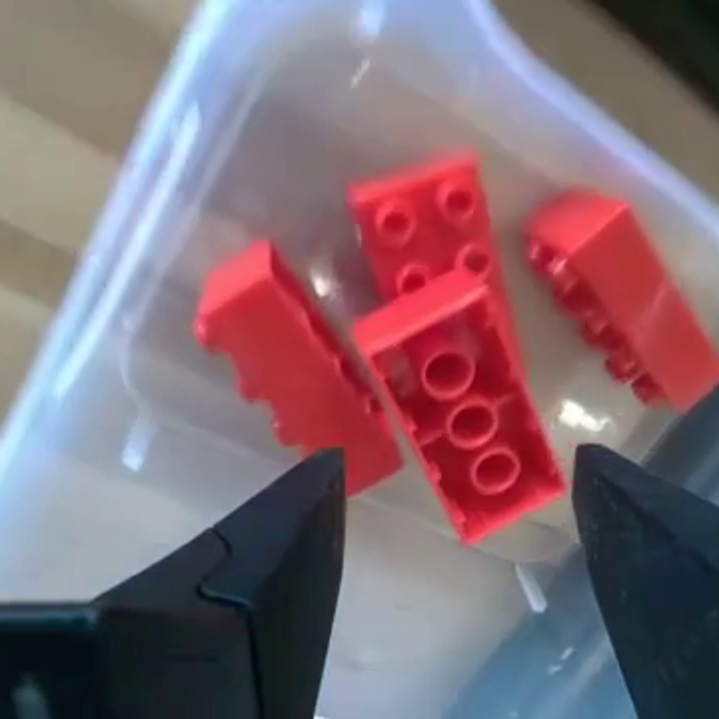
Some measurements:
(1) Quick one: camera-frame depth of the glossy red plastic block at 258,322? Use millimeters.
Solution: about 151 mm
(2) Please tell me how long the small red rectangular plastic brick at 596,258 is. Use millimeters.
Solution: about 71 mm
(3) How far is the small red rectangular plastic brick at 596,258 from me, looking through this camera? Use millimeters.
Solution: about 162 mm
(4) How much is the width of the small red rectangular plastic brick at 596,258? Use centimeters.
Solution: about 2.7 cm
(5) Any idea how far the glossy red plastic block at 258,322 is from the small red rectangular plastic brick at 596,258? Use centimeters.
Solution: about 8.4 cm
